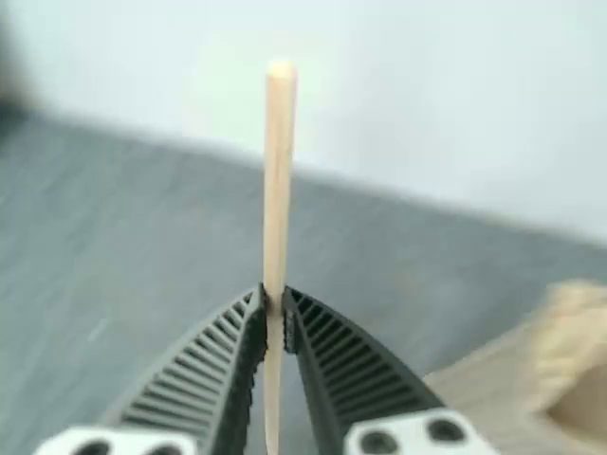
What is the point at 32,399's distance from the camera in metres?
0.327

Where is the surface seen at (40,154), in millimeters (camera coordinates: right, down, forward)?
(-269, -76, 441)

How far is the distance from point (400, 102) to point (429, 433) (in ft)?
1.154

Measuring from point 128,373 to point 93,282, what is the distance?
0.293ft

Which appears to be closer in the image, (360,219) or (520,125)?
(520,125)

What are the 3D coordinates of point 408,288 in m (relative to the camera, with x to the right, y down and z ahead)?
(0.110, 0.063, 0.448)

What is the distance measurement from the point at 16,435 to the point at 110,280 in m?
0.135

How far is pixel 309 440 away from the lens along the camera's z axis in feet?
1.158

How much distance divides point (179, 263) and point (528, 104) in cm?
34.6

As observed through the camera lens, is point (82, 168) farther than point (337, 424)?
Yes

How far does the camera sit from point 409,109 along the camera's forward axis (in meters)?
0.391

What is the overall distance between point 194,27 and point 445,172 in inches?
10.98

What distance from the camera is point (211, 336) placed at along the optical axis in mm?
105

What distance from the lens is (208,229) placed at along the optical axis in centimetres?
43.6

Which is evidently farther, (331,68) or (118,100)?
(118,100)

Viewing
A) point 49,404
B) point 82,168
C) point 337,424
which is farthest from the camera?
point 82,168

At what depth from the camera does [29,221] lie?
0.401 meters

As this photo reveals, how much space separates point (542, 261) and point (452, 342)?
0.168 meters

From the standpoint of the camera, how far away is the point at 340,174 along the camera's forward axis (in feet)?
1.563

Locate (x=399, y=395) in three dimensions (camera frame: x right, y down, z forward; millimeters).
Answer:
(19, 34, 86)

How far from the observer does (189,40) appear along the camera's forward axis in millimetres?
360

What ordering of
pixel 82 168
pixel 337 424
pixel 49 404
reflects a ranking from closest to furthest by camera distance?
1. pixel 337 424
2. pixel 49 404
3. pixel 82 168

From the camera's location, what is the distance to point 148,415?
8.1 cm
